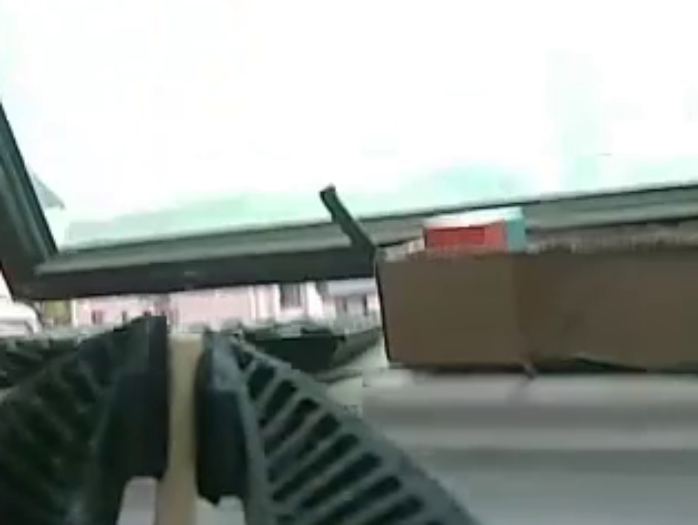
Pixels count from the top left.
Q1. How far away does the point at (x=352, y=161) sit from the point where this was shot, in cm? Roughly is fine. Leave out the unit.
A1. 84

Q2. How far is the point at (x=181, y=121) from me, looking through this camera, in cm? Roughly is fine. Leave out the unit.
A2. 87

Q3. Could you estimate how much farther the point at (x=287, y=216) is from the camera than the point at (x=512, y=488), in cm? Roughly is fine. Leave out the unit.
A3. 43

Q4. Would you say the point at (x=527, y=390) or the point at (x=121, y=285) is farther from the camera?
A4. point at (x=121, y=285)

